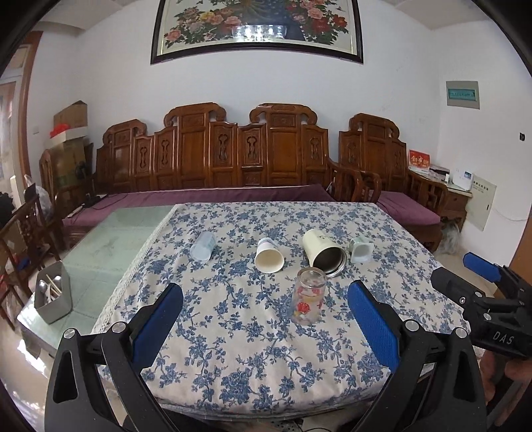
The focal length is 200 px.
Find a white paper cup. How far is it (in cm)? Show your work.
Pixel: (269, 255)
Edge pixels: (254, 264), (278, 249)
Size in the image = sqrt((278 - 254)**2 + (264 - 249)**2) = 28 px
True size ~ 6.9 cm
Distance from the camera = focal length * true size / size in the image = 200 * 6.9 / 28 = 49.3 cm
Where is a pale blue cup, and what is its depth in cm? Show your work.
Pixel: (202, 245)
Edge pixels: (196, 261), (209, 231)
Size in the image = sqrt((209 - 196)**2 + (261 - 231)**2) = 33 px
True size ~ 9.3 cm
Distance from the camera = focal length * true size / size in the image = 200 * 9.3 / 33 = 56.4 cm
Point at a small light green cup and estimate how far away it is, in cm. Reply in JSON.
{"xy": [361, 250], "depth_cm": 52.7}
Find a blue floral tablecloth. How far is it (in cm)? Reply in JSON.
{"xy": [259, 366], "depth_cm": 28.6}
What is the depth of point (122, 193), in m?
1.459
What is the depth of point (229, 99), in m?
1.370
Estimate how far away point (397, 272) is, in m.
0.489
